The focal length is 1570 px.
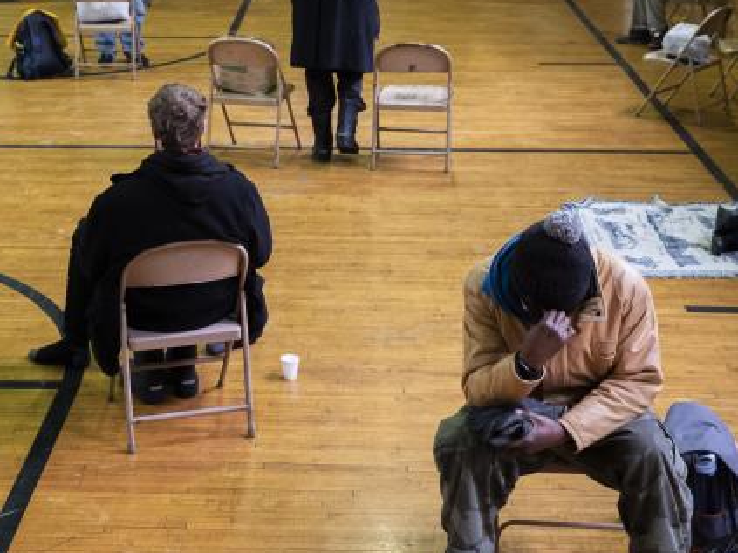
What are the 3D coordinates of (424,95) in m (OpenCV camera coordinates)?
(0.30, -0.99, 8.61)

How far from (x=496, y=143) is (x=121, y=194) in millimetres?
4592

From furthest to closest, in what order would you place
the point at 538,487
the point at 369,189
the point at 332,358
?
1. the point at 369,189
2. the point at 332,358
3. the point at 538,487

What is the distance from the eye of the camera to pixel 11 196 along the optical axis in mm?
8013

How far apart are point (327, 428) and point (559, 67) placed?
6.76 m

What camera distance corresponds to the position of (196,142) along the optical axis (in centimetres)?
512

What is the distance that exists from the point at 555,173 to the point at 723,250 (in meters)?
1.56

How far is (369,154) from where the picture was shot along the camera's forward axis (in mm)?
9076

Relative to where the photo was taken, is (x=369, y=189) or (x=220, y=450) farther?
(x=369, y=189)

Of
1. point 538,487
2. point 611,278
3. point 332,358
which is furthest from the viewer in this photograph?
point 332,358

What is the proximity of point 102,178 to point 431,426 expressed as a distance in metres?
3.47

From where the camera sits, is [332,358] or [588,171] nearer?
[332,358]

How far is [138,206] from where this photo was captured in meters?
5.06

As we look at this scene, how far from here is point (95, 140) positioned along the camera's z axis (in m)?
9.17

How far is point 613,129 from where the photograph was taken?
32.1 ft

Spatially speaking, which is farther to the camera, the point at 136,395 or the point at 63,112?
the point at 63,112

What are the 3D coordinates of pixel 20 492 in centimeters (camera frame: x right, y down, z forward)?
(-110, 69, 492)

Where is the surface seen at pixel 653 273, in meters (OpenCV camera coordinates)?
(1.24, -0.02, 7.06)

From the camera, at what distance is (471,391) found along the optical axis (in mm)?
3998

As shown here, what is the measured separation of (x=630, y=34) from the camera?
12.6 meters

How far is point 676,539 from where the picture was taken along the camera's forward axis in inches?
161

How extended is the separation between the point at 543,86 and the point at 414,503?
6468 millimetres

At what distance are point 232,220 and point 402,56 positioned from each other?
3.56 m
